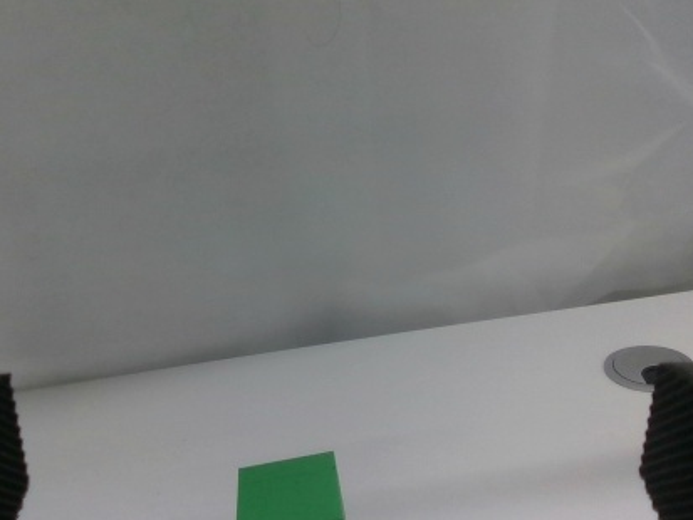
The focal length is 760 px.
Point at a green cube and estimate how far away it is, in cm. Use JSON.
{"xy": [287, 488], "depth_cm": 38.3}
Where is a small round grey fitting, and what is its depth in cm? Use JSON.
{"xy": [631, 364], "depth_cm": 51.9}
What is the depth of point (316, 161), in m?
0.58
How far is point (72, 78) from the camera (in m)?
0.55
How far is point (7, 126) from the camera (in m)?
0.55
